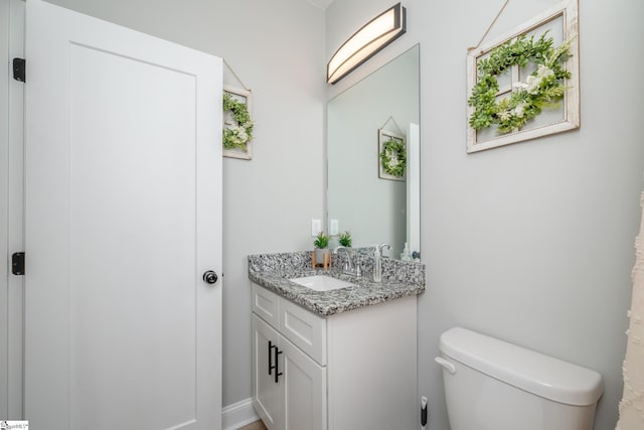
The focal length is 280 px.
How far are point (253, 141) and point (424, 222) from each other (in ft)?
3.56

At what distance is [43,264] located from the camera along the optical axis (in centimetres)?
106

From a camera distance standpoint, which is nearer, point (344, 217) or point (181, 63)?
point (181, 63)

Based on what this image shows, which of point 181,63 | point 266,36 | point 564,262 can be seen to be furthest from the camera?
point 266,36

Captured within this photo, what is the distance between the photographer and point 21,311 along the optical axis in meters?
1.05

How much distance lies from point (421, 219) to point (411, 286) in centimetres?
33

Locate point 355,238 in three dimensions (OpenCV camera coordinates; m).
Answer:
(0.22, 0.15, 1.79)

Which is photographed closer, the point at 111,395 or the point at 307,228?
the point at 111,395

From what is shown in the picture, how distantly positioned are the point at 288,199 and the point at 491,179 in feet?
3.78

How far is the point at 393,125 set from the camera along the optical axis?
4.94ft

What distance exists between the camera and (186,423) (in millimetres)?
1353

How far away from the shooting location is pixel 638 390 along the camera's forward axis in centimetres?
58

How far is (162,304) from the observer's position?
4.23ft

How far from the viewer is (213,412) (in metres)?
1.41

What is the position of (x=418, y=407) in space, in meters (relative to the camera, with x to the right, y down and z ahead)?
(0.46, 0.93, 1.33)

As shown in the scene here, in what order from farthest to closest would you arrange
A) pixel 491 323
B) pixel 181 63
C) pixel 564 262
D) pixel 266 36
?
pixel 266 36, pixel 181 63, pixel 491 323, pixel 564 262

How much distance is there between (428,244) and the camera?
4.30 feet

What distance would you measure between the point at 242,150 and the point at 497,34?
1314 millimetres

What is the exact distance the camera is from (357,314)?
1.11 m

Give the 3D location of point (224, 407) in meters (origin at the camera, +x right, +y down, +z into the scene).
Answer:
(-0.55, 1.10, 1.58)

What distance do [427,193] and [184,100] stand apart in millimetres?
1247

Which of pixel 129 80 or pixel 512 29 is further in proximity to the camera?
pixel 129 80

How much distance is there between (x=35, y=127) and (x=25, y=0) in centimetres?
49
